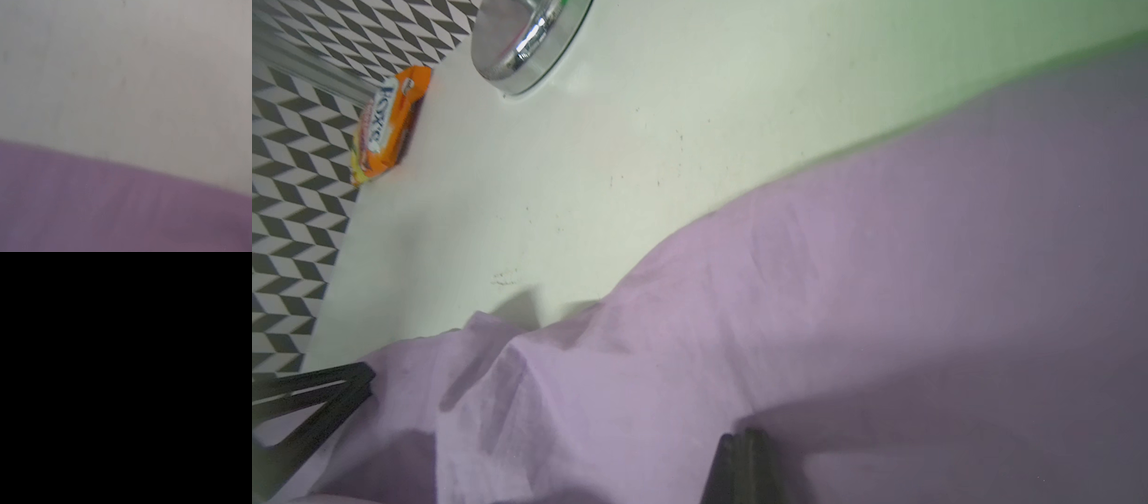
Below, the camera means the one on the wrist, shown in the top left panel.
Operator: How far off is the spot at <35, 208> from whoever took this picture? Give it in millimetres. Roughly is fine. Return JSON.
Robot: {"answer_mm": 109}
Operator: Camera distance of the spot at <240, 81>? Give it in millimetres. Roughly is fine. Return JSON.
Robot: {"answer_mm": 106}
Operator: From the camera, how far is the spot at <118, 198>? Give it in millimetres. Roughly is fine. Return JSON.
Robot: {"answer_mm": 106}
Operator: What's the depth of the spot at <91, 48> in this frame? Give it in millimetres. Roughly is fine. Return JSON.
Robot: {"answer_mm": 113}
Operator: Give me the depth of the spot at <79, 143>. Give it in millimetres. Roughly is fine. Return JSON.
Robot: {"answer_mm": 110}
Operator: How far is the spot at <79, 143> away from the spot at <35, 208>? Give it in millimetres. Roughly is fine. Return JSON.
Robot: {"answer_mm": 22}
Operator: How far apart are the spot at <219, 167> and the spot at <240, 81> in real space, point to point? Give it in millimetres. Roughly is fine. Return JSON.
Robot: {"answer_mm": 31}
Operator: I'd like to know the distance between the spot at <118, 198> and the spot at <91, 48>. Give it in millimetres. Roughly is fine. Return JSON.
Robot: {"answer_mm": 49}
